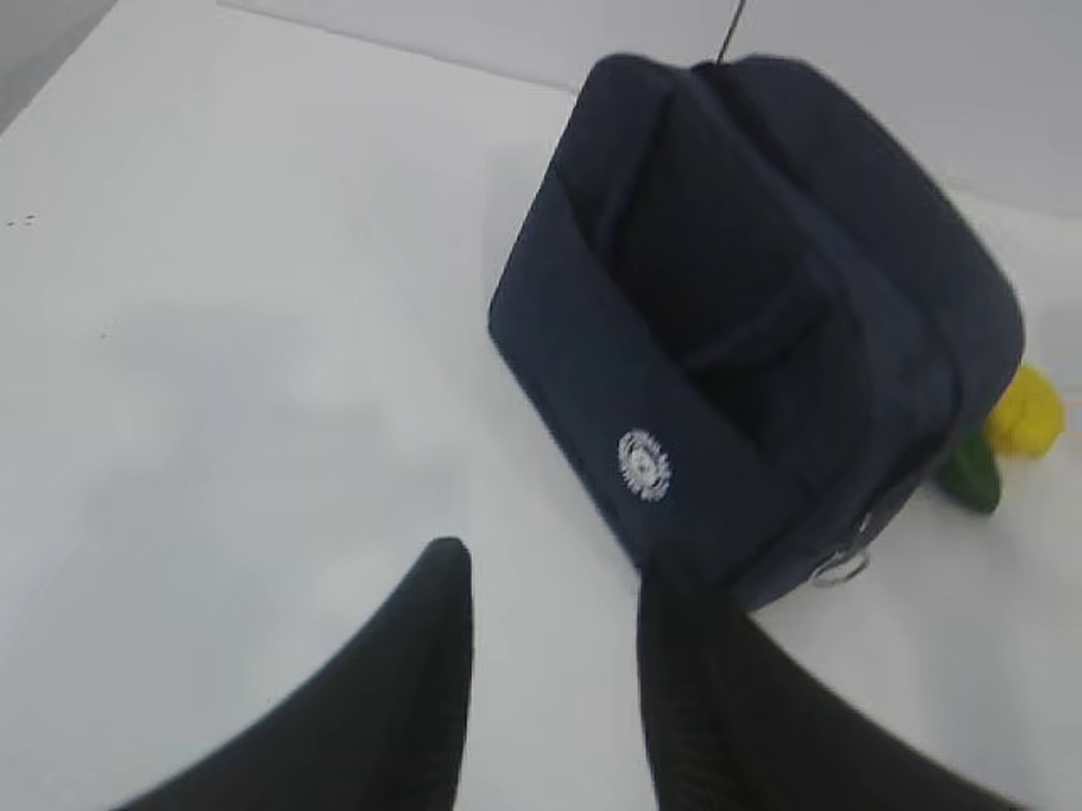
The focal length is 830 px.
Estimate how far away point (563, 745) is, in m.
0.329
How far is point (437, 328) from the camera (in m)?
0.442
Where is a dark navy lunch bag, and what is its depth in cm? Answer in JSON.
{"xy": [761, 338], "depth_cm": 31.0}
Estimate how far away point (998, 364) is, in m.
0.319
